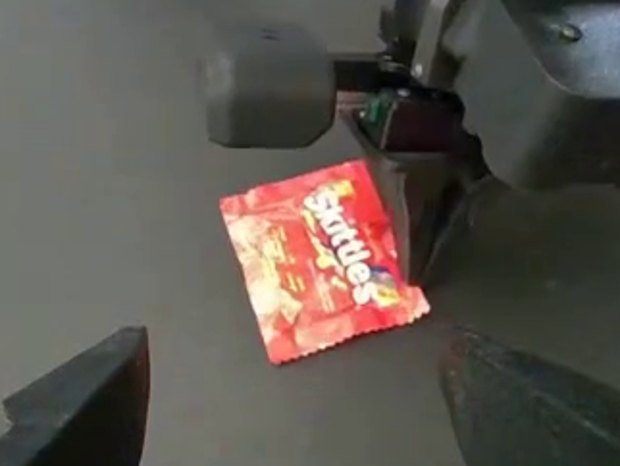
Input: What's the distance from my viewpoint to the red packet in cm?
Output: roughly 28.8 centimetres
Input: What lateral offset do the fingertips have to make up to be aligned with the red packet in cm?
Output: right 2.1 centimetres
